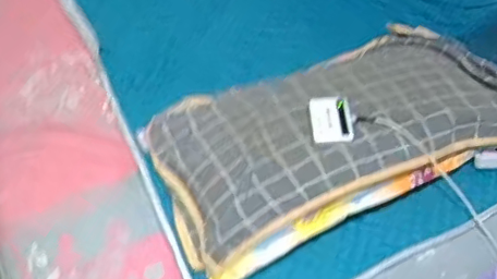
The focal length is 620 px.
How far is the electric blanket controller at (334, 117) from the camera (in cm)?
102.6
